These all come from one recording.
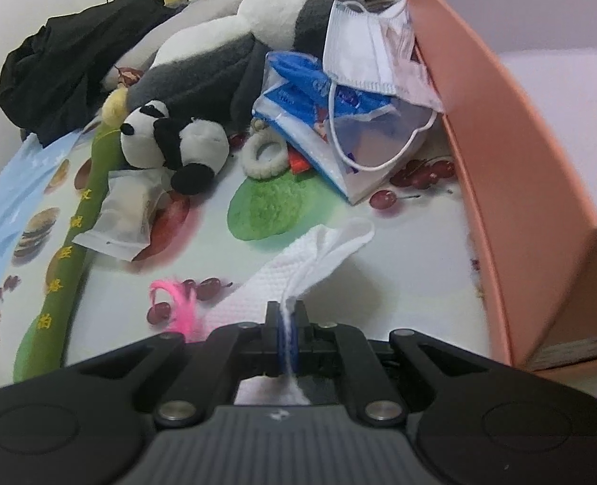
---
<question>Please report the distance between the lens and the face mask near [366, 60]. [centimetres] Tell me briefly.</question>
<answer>Roughly 23.0 cm.</answer>
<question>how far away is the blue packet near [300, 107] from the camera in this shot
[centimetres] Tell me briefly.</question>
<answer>Around 27.5 cm.</answer>
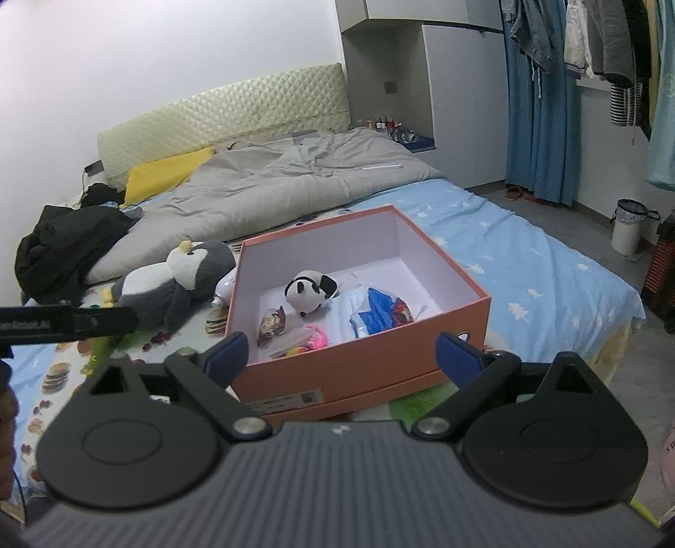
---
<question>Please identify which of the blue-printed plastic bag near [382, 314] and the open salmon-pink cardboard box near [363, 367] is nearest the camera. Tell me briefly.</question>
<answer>It's the open salmon-pink cardboard box.</answer>
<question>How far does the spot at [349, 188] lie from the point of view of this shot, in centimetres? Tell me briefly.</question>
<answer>The depth is 94.7 cm.</answer>
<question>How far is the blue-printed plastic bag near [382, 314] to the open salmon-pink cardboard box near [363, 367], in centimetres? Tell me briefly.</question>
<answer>10.8 cm</answer>
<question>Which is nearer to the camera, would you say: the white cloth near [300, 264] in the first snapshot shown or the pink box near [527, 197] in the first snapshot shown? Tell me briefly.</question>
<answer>The nearer one is the pink box.</answer>
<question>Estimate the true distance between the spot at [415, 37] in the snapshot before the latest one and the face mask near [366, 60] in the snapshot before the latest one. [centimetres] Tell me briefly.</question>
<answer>12.4 cm</answer>
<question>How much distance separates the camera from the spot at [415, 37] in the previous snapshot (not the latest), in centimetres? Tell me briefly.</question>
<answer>About 30.1 cm.</answer>
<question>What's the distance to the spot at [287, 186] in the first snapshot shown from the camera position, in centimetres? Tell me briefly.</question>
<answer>Its depth is about 27.9 cm.</answer>
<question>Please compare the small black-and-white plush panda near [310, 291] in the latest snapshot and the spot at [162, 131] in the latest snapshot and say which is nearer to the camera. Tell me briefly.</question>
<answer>The small black-and-white plush panda near [310, 291] in the latest snapshot is nearer.</answer>
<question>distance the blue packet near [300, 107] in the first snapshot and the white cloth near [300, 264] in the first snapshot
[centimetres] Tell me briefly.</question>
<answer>The distance is about 16.8 cm.</answer>
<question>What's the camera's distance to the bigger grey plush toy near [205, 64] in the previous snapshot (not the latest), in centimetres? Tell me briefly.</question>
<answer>I'd say 31.0 cm.</answer>
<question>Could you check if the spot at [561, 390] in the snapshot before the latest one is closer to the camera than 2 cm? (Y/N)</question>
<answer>N</answer>
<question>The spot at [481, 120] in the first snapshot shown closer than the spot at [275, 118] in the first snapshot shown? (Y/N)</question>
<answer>Y</answer>
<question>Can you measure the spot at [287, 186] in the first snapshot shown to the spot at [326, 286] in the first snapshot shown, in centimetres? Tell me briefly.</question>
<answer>Somewhere around 10.2 cm.</answer>
